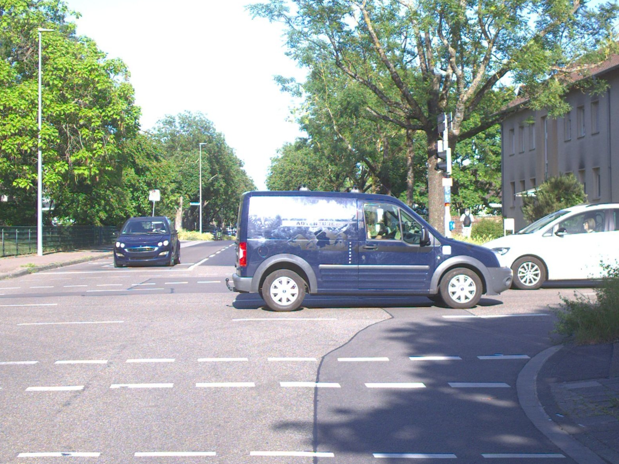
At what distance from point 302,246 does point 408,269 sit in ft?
5.31

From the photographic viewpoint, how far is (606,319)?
47.6 ft

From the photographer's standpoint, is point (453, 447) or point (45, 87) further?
point (45, 87)

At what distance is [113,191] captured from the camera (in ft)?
220

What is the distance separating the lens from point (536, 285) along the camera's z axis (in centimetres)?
2469

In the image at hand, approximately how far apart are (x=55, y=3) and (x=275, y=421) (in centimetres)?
4849

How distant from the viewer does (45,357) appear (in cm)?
1385

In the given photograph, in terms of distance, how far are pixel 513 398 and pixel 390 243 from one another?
919 cm

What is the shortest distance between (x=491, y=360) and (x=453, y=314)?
611 centimetres

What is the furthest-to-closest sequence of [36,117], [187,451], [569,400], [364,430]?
[36,117] > [569,400] > [364,430] > [187,451]

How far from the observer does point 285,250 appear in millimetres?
19920

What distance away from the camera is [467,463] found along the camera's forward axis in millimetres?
8188

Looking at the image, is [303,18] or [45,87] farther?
[45,87]

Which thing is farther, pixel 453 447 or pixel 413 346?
pixel 413 346

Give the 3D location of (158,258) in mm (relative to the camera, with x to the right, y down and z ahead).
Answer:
(-4278, 740, 38040)

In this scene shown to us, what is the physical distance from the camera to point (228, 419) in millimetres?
9844

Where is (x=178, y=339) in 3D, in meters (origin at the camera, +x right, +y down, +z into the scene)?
(-1.51, 1.24, 15.56)

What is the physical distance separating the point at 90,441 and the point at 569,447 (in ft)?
10.2

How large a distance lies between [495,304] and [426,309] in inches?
48.2

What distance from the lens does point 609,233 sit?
2484 centimetres

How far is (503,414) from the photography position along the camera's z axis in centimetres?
1020

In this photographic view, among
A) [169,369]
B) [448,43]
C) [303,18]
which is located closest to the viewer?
[169,369]

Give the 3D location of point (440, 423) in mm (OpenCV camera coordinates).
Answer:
(937, 1361, 9670)
